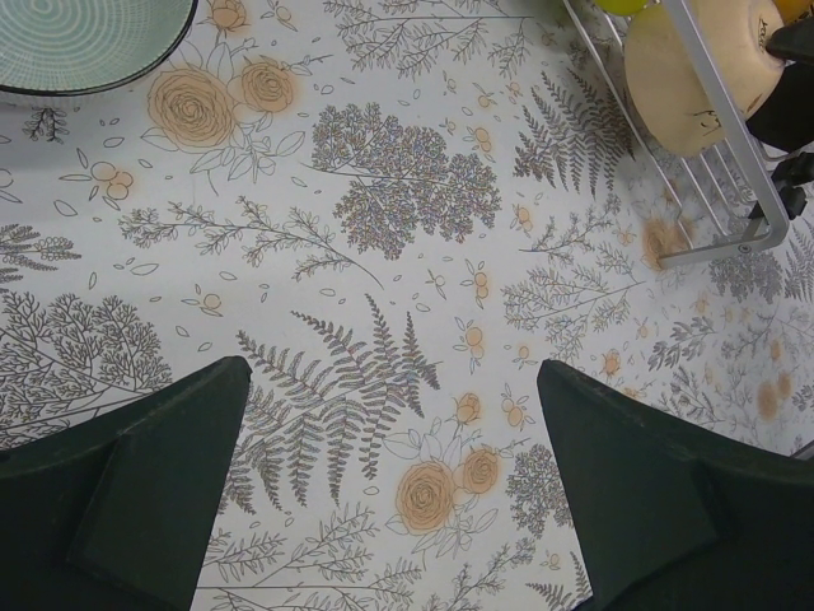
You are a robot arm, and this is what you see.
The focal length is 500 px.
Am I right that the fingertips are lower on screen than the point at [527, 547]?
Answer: no
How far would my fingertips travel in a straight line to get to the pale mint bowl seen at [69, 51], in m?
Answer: 0.188
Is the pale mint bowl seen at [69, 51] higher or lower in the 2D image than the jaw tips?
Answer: higher
